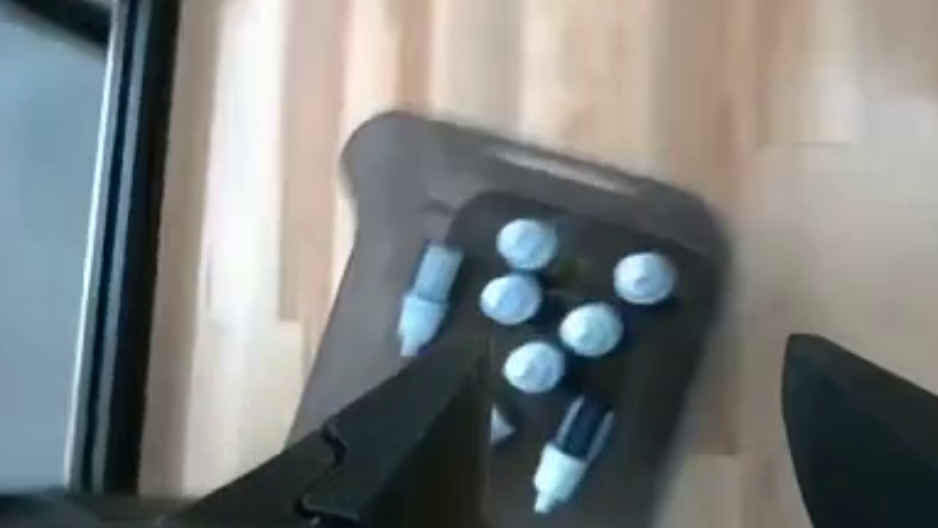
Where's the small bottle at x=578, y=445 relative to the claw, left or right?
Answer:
Left
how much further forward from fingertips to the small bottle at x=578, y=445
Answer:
Approximately 151 millimetres
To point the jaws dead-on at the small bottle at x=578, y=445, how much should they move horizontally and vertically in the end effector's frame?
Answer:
Left by 12 millimetres and down by 116 millimetres
